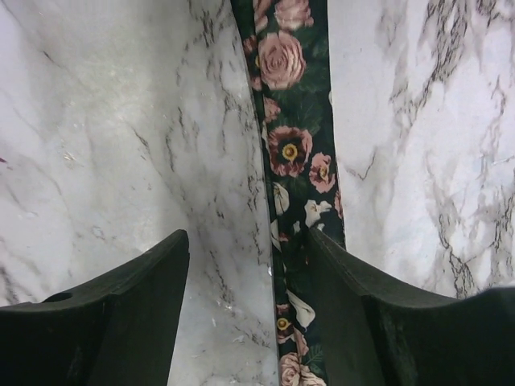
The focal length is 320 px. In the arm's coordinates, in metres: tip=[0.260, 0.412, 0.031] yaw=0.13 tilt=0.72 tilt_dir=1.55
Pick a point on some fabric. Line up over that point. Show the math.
Fabric: at (285, 39)
Spot straight below the gripper: (244, 229)
Error right in the picture ~ 0.018 m
Error up in the picture ~ 0.087 m
Picture right, in the arm's axes = (cos(yaw), sin(yaw)) = (cos(0.13), sin(0.13)) = (0.992, 0.130)
Picture up, in the arm's axes = (-sin(yaw), cos(yaw)) = (-0.130, 0.992)
Move = error right * picture right + error up * picture up = 0.018 * (0.992, 0.130) + 0.087 * (-0.130, 0.992) = (0.007, 0.089) m
New position = tip + move = (0.260, 0.412) + (0.007, 0.089) = (0.267, 0.501) m
Length of the move = sqrt(0.007**2 + 0.089**2) = 0.089 m
Lined up before the move (within 0.02 m)? 0.089 >= 0.02, so no
